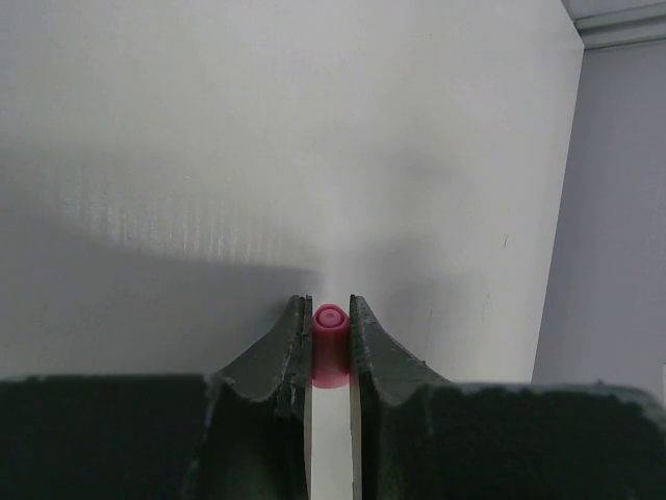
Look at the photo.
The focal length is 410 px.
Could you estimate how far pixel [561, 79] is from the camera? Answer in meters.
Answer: 0.358m from the camera.
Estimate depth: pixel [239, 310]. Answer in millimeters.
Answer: Pixel [239, 310] sits about 129mm away.
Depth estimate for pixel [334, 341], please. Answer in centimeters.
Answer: About 12.4cm.
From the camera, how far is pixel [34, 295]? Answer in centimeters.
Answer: Around 8.7cm.
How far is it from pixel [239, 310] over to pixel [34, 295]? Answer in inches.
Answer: Looks like 2.2in.
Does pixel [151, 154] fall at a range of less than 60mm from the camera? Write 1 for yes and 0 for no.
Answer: 0
